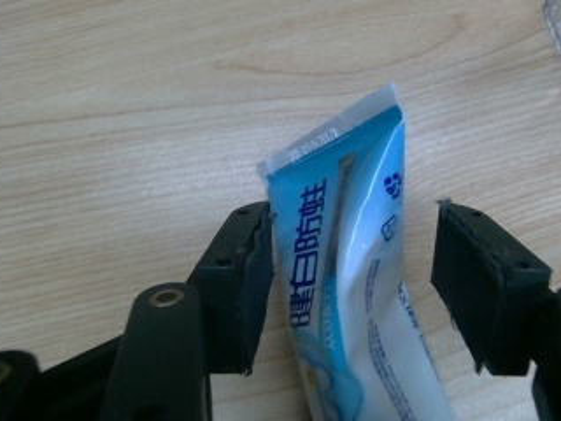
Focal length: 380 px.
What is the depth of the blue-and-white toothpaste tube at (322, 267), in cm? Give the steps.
Physical span ~ 3.4 cm
Opposite edges: (277, 275), (402, 255)
Span in pixels = sqrt((402 - 277)**2 + (275 - 255)**2) = 127 px
Distance = focal length * physical span / span in pixels = 380 * 3.4 / 127 = 10.2 cm
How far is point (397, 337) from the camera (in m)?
0.103
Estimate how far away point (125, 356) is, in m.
0.054
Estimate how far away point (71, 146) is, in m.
0.136
